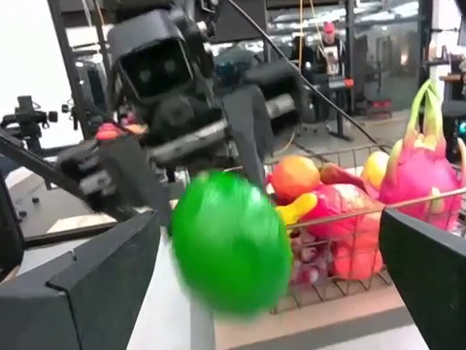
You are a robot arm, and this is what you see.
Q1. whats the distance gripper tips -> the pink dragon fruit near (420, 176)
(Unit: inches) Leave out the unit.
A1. 11.5

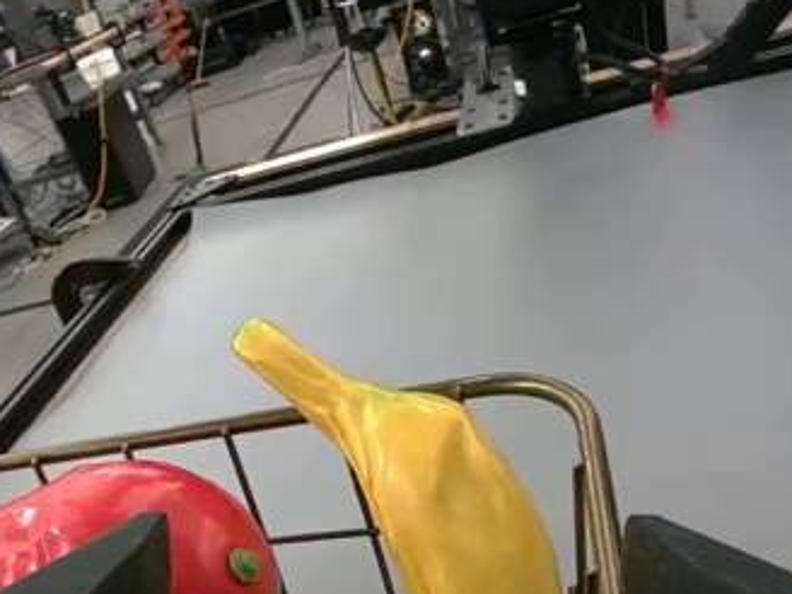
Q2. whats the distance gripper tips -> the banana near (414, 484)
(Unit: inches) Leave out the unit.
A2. 1.9

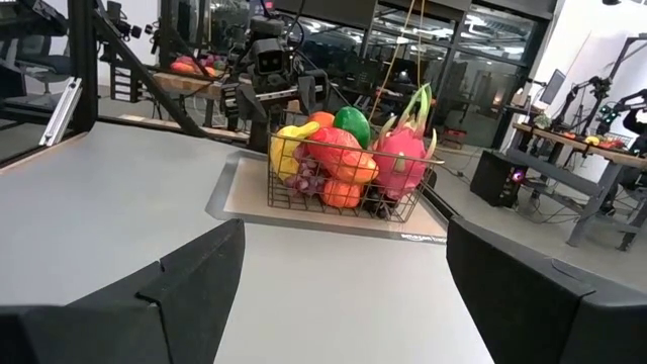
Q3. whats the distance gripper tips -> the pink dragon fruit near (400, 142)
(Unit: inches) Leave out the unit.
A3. 16.5

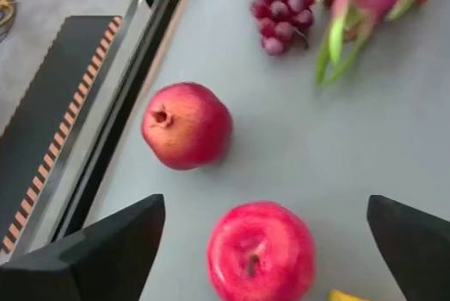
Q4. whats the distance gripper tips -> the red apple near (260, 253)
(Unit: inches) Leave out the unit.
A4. 2.7

